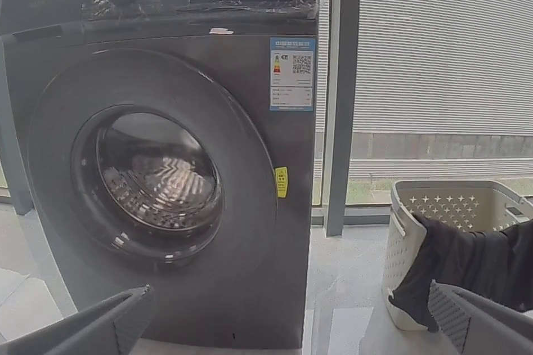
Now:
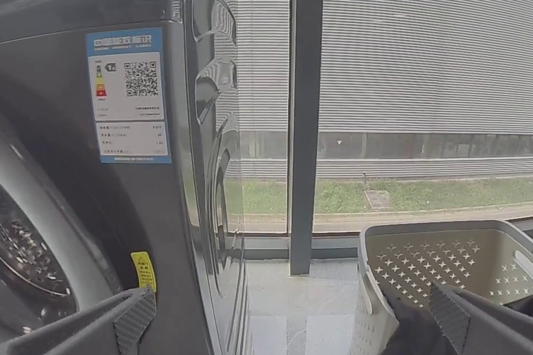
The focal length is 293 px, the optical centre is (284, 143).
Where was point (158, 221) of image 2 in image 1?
[298, 146]
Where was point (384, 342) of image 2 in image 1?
[415, 252]
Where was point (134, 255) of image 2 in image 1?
[277, 170]
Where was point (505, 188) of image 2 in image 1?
[502, 169]
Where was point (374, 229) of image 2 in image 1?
[401, 185]
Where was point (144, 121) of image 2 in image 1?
[300, 87]
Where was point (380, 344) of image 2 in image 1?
[412, 255]
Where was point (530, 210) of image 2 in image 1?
[524, 190]
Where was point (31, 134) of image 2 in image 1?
[219, 93]
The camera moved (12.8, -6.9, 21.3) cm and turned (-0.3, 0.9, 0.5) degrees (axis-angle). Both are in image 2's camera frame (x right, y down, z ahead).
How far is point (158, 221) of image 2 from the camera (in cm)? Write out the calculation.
Match in image 1: (298, 146)
Lens distortion: too large to triangulate
Depth by eye ≈ 24.8 cm
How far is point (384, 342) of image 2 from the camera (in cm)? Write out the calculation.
Match in image 1: (415, 252)
Lens distortion: too large to triangulate
Depth by eye ≈ 38.4 cm
